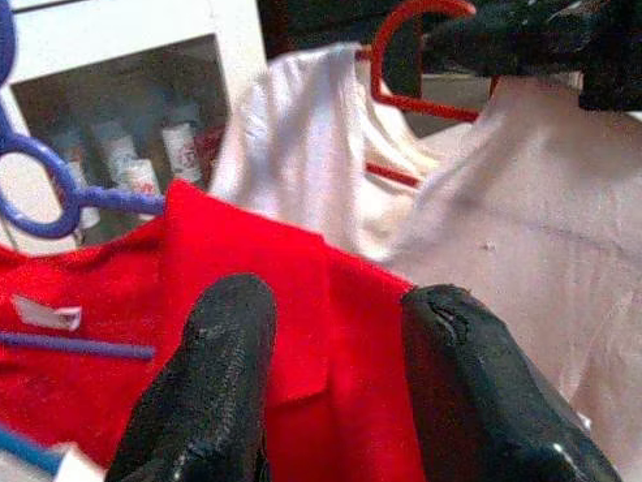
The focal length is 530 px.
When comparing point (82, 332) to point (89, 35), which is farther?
point (89, 35)

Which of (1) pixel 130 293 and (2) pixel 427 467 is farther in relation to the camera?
(1) pixel 130 293

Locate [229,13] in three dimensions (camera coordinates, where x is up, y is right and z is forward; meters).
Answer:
(0.284, -0.114, 0.668)

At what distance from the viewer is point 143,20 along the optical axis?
1.991 feet

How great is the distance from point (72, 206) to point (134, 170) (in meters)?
0.61

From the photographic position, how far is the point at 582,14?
19.3 centimetres

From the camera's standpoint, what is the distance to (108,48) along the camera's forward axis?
595mm

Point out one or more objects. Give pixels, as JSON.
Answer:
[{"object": "blue hanger", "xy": [13, 171]}]

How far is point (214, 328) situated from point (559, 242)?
233mm

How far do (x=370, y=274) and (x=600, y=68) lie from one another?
0.13 m

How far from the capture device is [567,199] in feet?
0.86

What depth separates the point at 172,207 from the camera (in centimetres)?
17.9

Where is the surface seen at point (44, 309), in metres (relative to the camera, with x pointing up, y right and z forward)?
(-0.032, -0.129, 0.240)

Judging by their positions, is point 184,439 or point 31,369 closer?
point 184,439

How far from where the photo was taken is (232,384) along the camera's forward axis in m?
0.07

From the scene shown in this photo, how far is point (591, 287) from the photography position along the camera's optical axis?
0.864 ft

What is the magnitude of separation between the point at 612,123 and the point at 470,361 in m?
0.22

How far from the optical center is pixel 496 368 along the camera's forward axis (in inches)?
2.69
